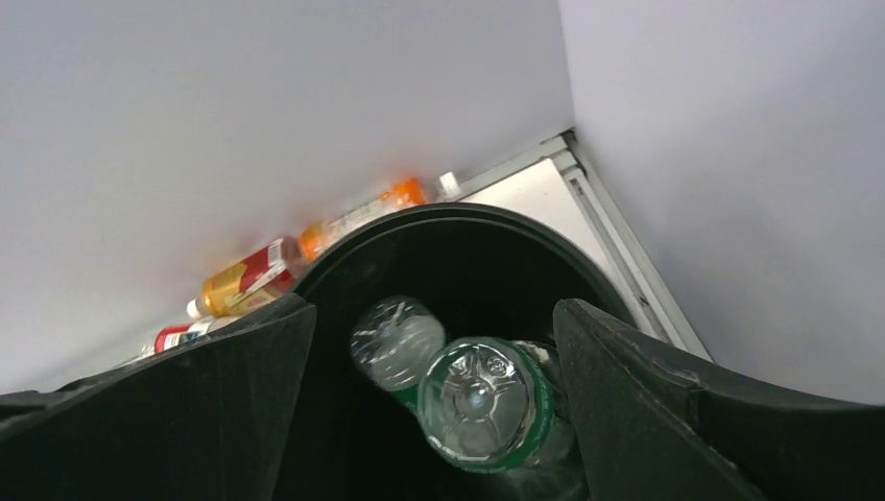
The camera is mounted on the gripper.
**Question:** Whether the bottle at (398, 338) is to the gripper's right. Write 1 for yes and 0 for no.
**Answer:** 0

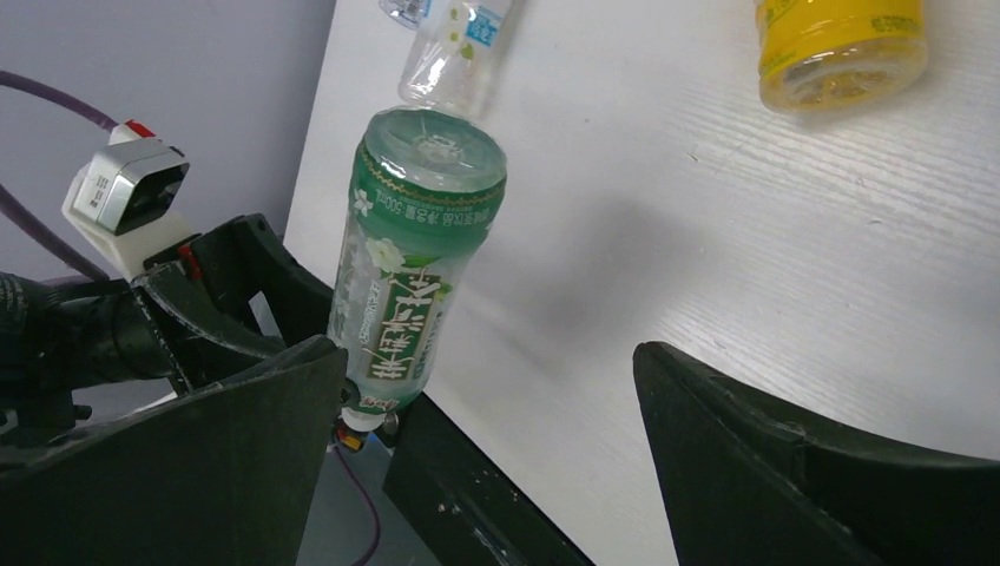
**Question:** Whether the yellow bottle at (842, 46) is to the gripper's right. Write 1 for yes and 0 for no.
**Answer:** 1

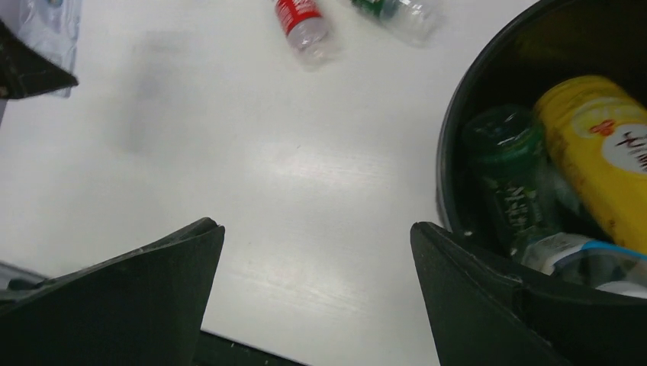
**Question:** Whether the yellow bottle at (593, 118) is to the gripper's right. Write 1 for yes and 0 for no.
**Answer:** 1

